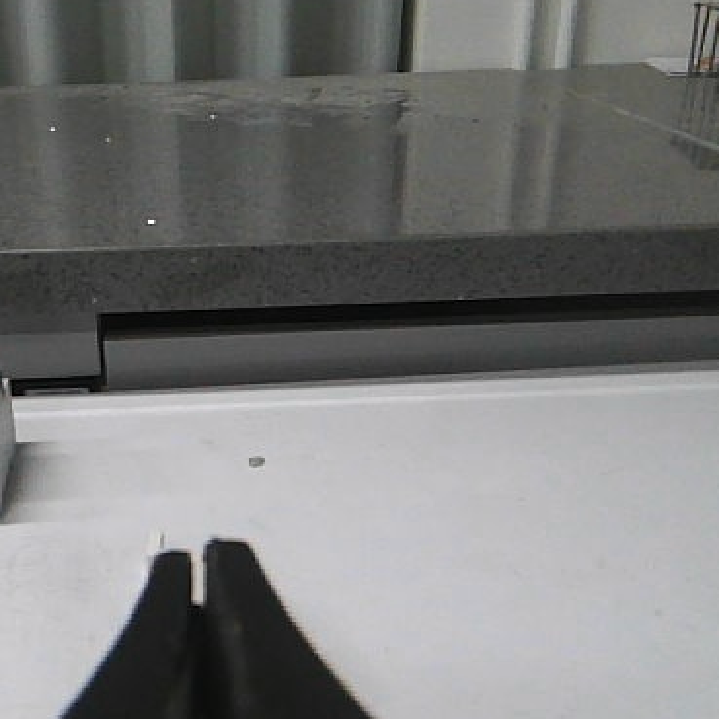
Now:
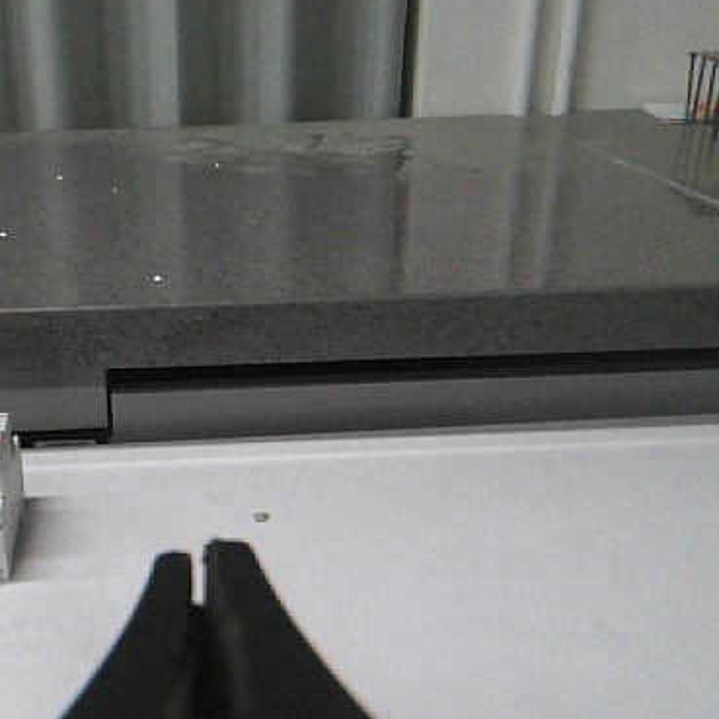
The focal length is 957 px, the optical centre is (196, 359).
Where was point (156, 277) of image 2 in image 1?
[150, 220]
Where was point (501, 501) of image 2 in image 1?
[501, 444]
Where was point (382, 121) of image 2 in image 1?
[381, 75]
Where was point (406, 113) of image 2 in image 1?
[405, 68]
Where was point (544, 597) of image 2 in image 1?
[545, 536]
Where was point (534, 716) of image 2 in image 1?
[534, 650]
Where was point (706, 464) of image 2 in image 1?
[710, 408]
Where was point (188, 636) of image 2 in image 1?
on the gripper
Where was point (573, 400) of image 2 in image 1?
[575, 346]
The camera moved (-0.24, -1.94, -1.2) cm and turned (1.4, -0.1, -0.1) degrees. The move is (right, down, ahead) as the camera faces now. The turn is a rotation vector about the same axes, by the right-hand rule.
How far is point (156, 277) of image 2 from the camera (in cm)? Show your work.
Match in image 1: (150, 220)
Lens distortion: small
Corrected for the turn = (150, 220) rotated by (-1.4, 0.1, 0.1) degrees = (152, 244)
Parallax in y = 244 - 277 = -33 px
Pixels from centre = 244 - 359 = -115 px
Depth = (focal length * move down - pixels from centre * move ahead) / parallax = (957 * (-1.94) - (-115) * (-1.2)) / (-33) = (-1856.58 - 138) / (-33) = -1994.58 / (-33) = 60.4 cm
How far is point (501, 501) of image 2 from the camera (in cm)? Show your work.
Match in image 1: (501, 444)
Lens distortion: small
Corrected for the turn = (501, 444) rotated by (-1.4, 0.1, 0.1) degrees = (503, 468)
Parallax in y = 468 - 501 = -33 px
Pixels from centre = 468 - 359 = 109 px
Depth = (focal length * move down - pixels from centre * move ahead) / parallax = (957 * (-1.94) - 109 * (-1.2)) / (-33) = (-1856.58 - (-130.8)) / (-33) = -1725.78 / (-33) = 52.3 cm
